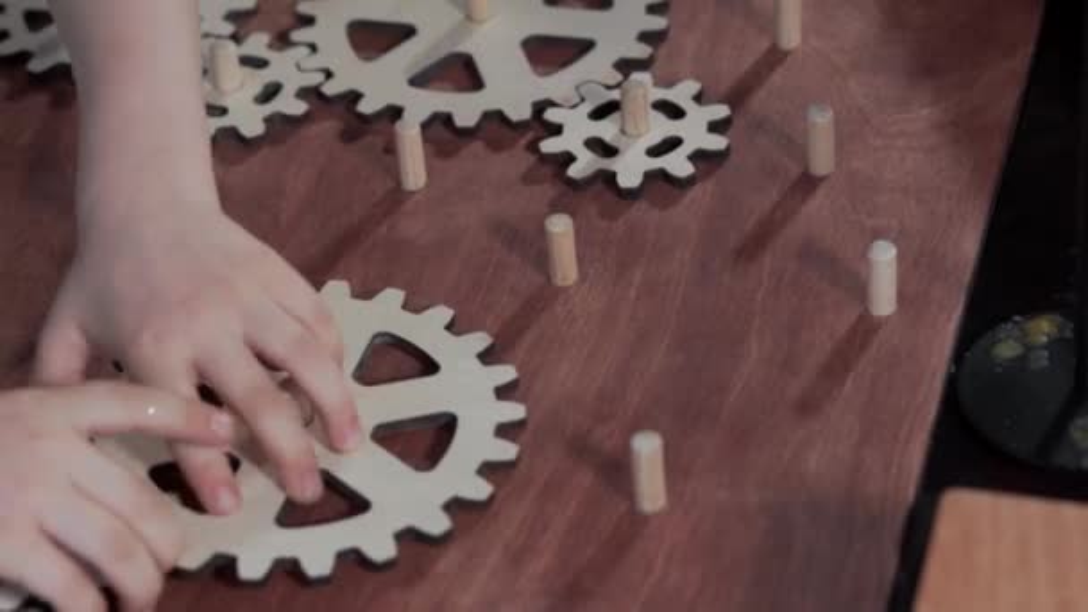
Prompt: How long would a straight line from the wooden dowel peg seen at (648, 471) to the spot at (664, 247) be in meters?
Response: It comes to 0.20 m.

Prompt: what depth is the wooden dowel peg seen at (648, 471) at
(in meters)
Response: 1.31 m or so.

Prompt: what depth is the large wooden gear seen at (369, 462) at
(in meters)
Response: I'd estimate 1.36 m.

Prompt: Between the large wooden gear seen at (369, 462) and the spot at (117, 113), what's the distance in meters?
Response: Best guess: 0.28 m.

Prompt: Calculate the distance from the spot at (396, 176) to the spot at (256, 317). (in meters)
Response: Straight line: 0.19 m.

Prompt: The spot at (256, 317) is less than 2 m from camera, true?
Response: Yes.

